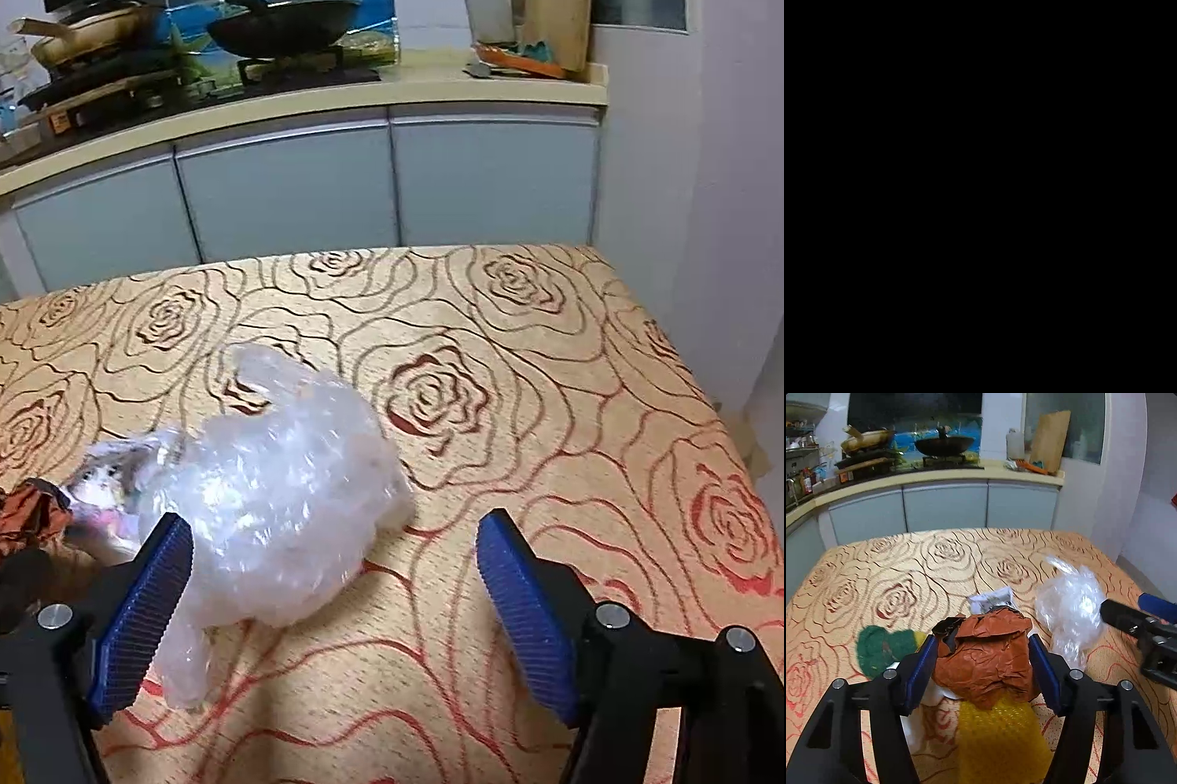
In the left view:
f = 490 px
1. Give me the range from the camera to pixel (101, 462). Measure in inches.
7.2 inches or so.
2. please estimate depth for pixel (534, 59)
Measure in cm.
I'd estimate 74.4 centimetres.
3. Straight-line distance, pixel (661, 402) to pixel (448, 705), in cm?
I get 19.3 centimetres.
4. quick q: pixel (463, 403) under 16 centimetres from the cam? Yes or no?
no
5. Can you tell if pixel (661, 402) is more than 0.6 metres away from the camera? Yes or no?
no
